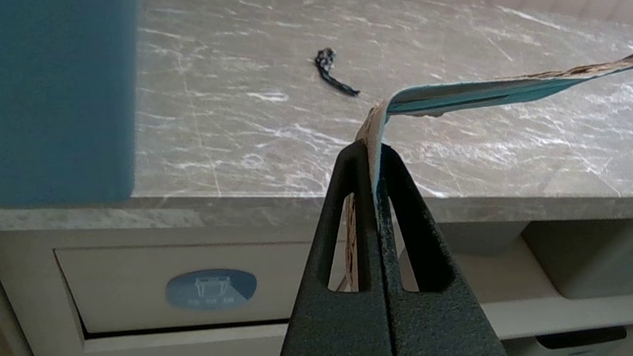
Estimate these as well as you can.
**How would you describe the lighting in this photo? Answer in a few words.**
Rather dim, with soft indoor light

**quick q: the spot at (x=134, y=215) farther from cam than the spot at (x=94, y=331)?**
no

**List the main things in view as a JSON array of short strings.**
["grey marbled countertop", "black gripper fingers", "torn strip of cardboard with a teal side", "small dark twisted scrap", "blue flat-sided object", "light-coloured drawer front", "oval blue sticker", "open compartment"]

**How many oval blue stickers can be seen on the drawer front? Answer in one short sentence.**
There is one oval blue sticker on the drawer front.

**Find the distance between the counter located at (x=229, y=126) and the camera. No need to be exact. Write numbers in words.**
forty-one centimetres

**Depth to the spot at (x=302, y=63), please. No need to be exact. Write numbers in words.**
fifty-three centimetres

